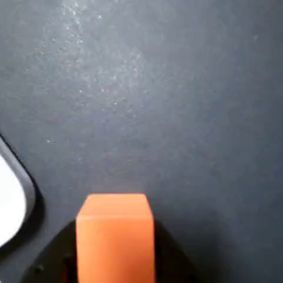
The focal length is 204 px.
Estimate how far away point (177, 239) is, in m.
0.12
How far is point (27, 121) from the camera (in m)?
0.11
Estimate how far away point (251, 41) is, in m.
0.10
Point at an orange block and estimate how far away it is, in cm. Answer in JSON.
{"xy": [115, 237], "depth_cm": 8.1}
